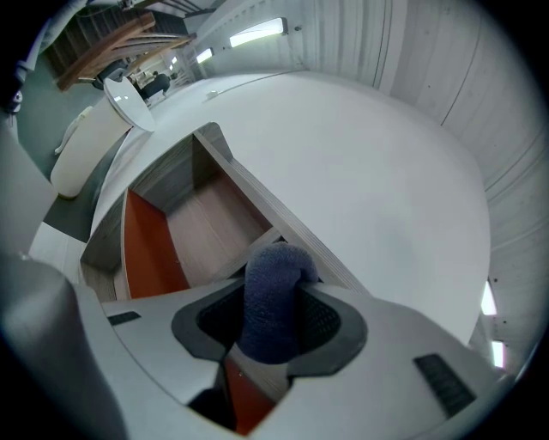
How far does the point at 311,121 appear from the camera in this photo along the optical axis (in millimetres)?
430

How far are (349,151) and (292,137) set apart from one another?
0.191 m

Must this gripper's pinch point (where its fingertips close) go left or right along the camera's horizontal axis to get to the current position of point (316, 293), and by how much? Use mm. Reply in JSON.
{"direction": "right", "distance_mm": 35}

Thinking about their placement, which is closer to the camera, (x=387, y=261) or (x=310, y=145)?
(x=387, y=261)

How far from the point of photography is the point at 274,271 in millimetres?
87

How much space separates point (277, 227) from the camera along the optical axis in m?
0.117

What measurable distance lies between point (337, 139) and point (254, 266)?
1.509 feet

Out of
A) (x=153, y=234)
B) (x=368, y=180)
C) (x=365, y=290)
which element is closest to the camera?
(x=365, y=290)

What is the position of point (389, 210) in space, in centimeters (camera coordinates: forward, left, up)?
(24.3, -27.2, 1.4)

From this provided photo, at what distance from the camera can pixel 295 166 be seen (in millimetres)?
332

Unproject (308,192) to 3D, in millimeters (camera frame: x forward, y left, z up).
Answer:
(290, -81, 55)

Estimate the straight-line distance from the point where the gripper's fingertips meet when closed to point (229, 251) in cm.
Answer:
16.8

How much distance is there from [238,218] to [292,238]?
19.5cm

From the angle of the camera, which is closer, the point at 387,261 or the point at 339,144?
the point at 387,261

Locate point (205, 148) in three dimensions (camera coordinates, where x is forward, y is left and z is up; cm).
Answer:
(19.7, 11.9, 12.1)

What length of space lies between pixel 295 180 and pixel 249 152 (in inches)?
7.45

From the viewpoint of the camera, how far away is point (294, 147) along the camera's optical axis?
1.206ft

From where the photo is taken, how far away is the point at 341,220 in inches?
9.92

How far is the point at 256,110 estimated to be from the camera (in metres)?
0.538

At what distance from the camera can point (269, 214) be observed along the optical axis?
123 mm

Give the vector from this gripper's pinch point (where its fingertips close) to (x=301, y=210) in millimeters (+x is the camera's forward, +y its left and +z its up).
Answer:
(168, -68, 68)

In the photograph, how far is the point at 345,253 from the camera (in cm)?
22.3

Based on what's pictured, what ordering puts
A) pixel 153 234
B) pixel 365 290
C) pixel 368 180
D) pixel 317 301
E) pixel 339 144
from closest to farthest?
pixel 317 301
pixel 365 290
pixel 153 234
pixel 368 180
pixel 339 144

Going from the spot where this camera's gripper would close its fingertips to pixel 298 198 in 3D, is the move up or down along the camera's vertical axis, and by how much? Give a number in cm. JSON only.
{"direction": "up", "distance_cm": 9.4}

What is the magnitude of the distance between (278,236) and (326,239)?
0.164 metres

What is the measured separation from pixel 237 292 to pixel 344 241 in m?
0.222
